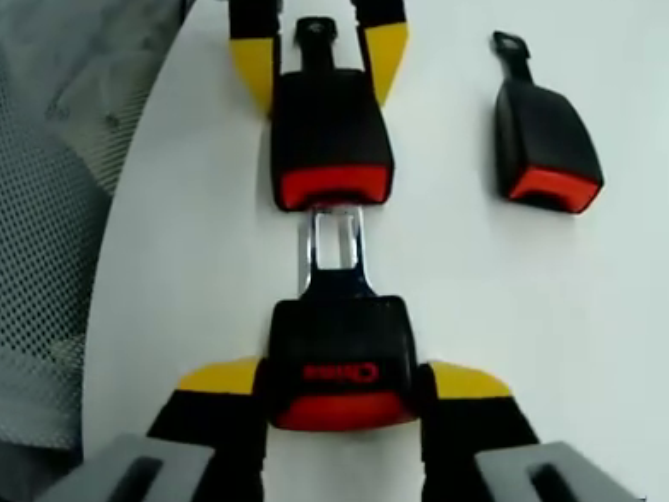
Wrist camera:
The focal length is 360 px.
**So how far is the spot at pixel 437,106 from the spot at pixel 608,142? Give it in cm. Digits only.**
12.5

**What is the distance between the camera and the spot at pixel 362,432? Give it in cm. Digits only.**
12.3

**Give the depth of the spot at pixel 608,142 relative to the camera. Give it in cm. Digits only.**
18.1

**I'm wondering how far the spot at pixel 524,451 is from the spot at pixel 507,45. Give it in cm. Digits only.**
25.7

